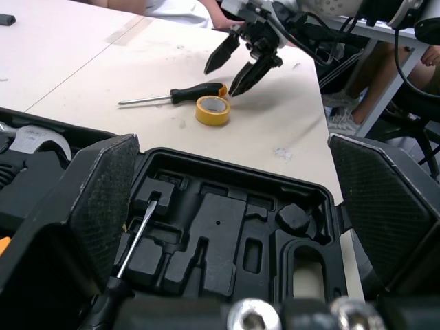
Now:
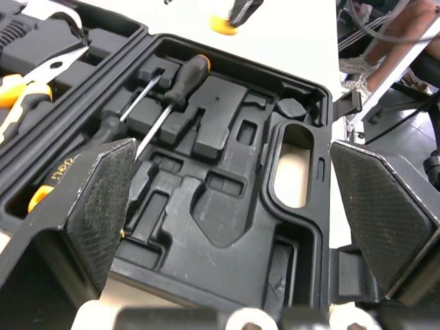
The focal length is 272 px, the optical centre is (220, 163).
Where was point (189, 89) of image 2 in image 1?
[188, 217]
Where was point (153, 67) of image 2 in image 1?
[148, 193]
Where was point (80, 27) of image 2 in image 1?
[69, 157]
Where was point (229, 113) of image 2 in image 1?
[233, 242]
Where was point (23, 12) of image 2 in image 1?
[11, 148]
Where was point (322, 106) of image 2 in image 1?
[325, 212]
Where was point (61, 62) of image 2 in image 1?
hidden
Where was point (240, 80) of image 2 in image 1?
[237, 186]
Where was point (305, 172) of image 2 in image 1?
[320, 289]
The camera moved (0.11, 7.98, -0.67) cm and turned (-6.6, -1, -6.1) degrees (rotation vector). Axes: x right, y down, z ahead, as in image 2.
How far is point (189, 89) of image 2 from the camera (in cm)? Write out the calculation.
Same point in image 1: (188, 217)
Lens distortion: small
Without the rotation = (188, 217) rotated by (6.6, 1, 6.1) degrees = (189, 182)
Parallax in y = 182 − 89 = 93 px
Pixels from centre = 182 − 163 = 19 px
Depth = (focal length × move down − pixels from centre × move ahead) / parallax = (272 × 7.98 − 19 × (-0.67)) / 93 = (2170.56 − (-12.73)) / 93 = 2183.29 / 93 = 23.5 cm
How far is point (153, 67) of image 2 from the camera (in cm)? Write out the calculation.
Same point in image 1: (148, 193)
Lens distortion: small
Without the rotation = (148, 193) rotated by (6.6, 1, 6.1) degrees = (152, 154)
Parallax in y = 154 − 67 = 87 px
Pixels from centre = 154 − 163 = -9 px
Depth = (focal length × move down − pixels from centre × move ahead) / parallax = (272 × 7.98 − (-9) × (-0.67)) / 87 = (2170.56 − 6.03) / 87 = 2164.53 / 87 = 24.9 cm
